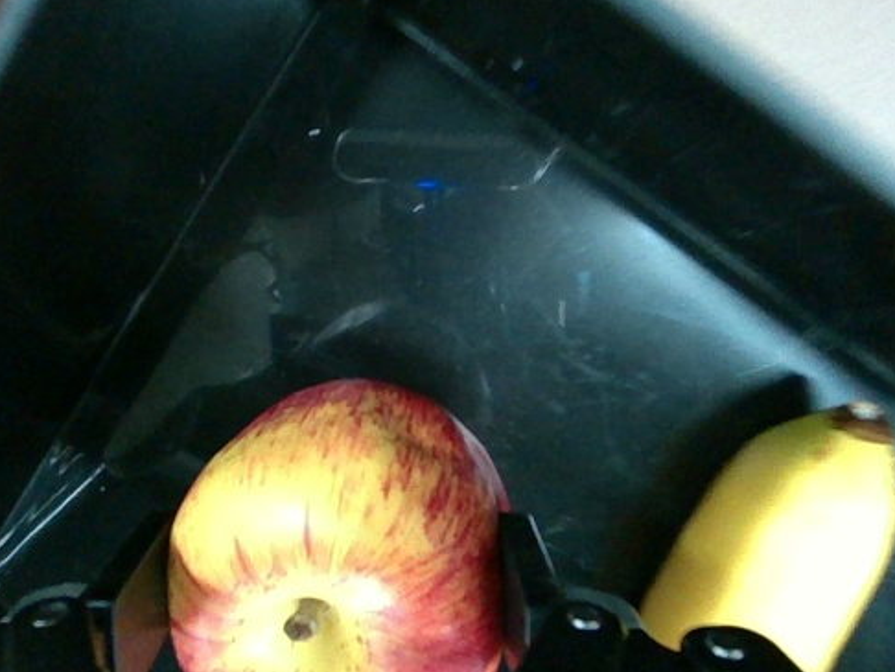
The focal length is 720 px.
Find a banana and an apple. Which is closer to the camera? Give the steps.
Banana: at (783, 551), depth ≈ 16.5 cm
Apple: at (336, 575), depth ≈ 12.4 cm
Comparison: 12.4 < 16.5
Answer: apple
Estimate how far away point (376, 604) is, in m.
0.125
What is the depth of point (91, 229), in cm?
15.1
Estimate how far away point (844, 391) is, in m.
0.192
